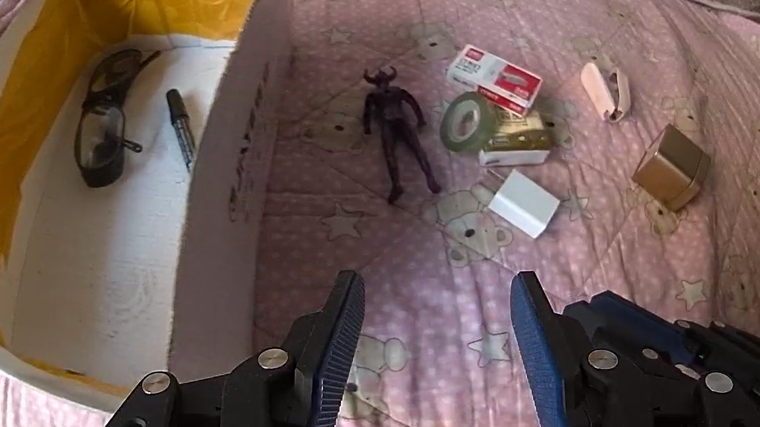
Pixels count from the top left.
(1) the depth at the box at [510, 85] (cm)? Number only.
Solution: 29.9
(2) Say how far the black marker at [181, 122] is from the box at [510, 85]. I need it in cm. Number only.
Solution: 25.5
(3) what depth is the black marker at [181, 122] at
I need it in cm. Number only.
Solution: 26.7
